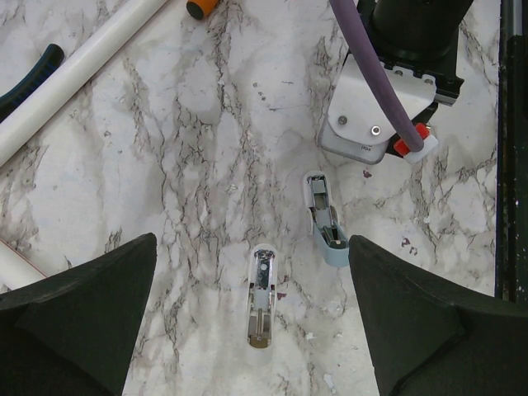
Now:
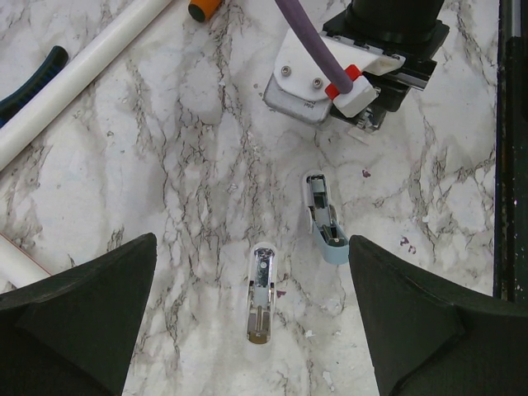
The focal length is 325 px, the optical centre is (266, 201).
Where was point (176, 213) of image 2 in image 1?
[174, 214]
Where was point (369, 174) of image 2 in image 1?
[370, 174]
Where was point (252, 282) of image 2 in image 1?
[252, 284]
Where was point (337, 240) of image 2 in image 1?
[338, 242]
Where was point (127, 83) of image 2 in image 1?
[124, 82]
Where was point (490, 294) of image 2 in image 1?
[491, 294]
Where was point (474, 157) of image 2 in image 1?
[476, 157]
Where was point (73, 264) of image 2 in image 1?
[70, 266]
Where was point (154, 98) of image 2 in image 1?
[152, 97]
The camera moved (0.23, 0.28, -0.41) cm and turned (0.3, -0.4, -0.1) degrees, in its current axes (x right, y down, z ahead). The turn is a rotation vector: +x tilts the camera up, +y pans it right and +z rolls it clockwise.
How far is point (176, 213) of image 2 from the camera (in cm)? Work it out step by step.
Same point in image 1: (174, 214)
Lens distortion: small
Corrected for the turn = (174, 214) rotated by (-0.3, 0.4, 0.1) degrees = (176, 216)
Shift in y = 216 − 213 = 3 px, too small to triangulate
Estimated depth ≈ 32.9 cm
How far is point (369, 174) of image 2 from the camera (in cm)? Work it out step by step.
Same point in image 1: (370, 174)
Lens distortion: small
Corrected for the turn = (370, 174) rotated by (-0.3, 0.4, 0.1) degrees = (373, 176)
Shift in x = 373 − 369 = 4 px, too small to triangulate
Estimated depth ≈ 34.3 cm
